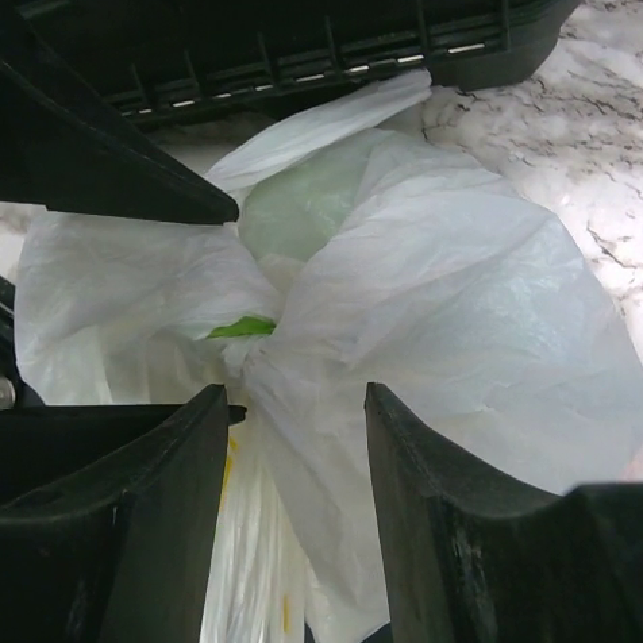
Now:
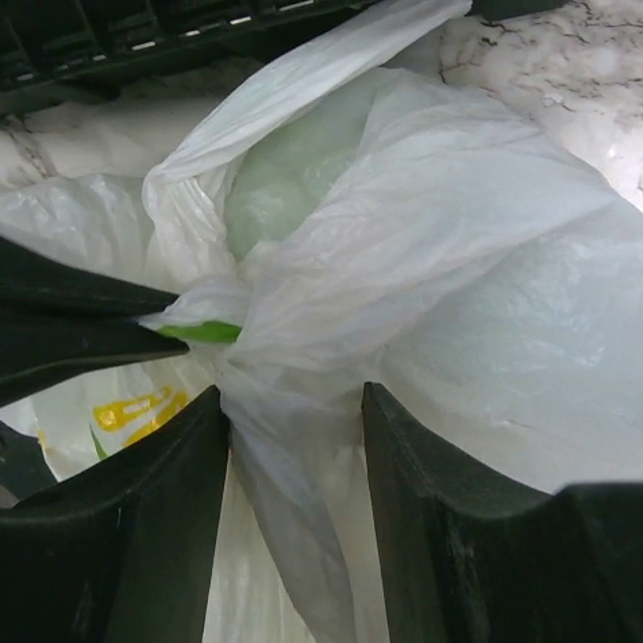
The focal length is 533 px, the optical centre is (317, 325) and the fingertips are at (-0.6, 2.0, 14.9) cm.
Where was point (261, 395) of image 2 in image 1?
[287, 379]
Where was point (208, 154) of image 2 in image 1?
[240, 176]
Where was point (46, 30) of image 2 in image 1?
[105, 88]
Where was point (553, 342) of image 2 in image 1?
[515, 343]
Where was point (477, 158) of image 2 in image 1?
[455, 197]
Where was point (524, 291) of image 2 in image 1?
[491, 300]
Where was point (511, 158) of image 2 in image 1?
[480, 196]
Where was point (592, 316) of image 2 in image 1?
[541, 325]
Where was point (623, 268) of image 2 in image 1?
[563, 284]
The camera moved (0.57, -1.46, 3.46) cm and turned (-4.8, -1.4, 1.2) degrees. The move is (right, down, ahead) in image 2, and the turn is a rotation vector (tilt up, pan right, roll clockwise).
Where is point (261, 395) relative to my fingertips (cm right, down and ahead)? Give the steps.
In image 1: (287, 379)
Lens distortion: small
Without the rotation = (287, 379) rotated by (4.8, 1.4, -1.2) degrees = (301, 335)
Disparity in y = 335 - 395 = -60 px
Pixels from centre = 335 - 325 = 10 px
Depth = (focal length × move down - pixels from centre × move ahead) / disparity = (533 × (-1.46) - 10 × 3.46) / (-60) = (-778.18 - 34.6) / (-60) = -812.78 / (-60) = 13.5 cm
Right of the camera = (x - centre x) × depth / focal length = (261 - 317) × 13.5 / 533 = -1.4 cm
Down from the camera = (y - centre y) × depth / focal length = (395 - 325) × 13.5 / 533 = 1.8 cm
Offset = (right, down, depth) - fingertips = (-1.4, 1.8, 13.5) - (-0.6, 2.0, 14.9) = (-0.8, -0.2, -1.4) cm
Between the fingers? maybe
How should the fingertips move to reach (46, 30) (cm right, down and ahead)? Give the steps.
In image 1: (105, 88)
Lens distortion: small
Without the rotation = (105, 88) rotated by (4.8, 1.4, -1.2) degrees = (106, 40)
Disparity in x = 106 - 46 = 60 px
Pixels from centre = 106 - 317 = -211 px
Depth = (focal length × move right - pixels from centre × move ahead) / disparity = (533 × 0.57 - (-211) × 3.46) / 60 = (303.81 - (-730.06)) / 60 = 1033.87 / 60 = 17.2 cm
Right of the camera ≈ -8.9 cm
Down from the camera ≈ -9.7 cm
Offset = (right, down, depth) - fingertips = (-8.9, -9.7, 17.2) - (-0.6, 2.0, 14.9) = (-8.3, -11.7, 2.3) cm
Between the fingers? no
